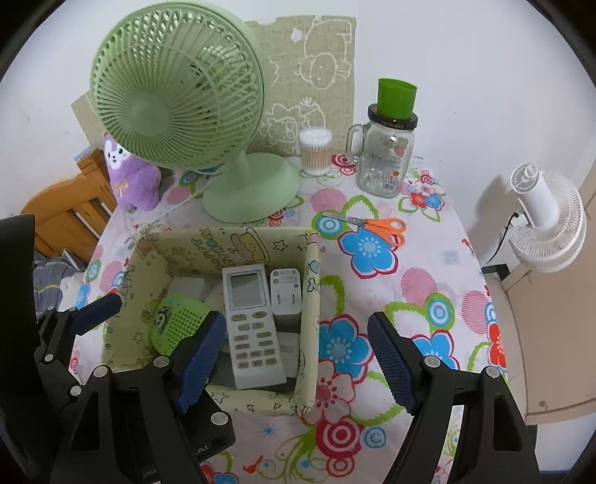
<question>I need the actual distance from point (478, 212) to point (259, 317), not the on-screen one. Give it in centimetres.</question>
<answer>Estimated: 76.3 cm.</answer>
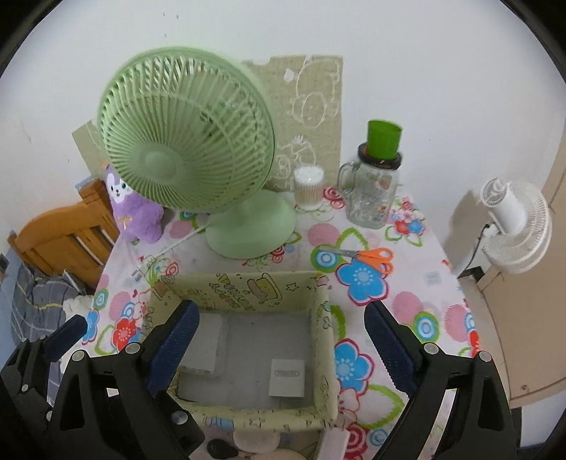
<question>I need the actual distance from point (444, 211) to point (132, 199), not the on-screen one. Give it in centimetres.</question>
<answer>Estimated: 84.4 cm.</answer>
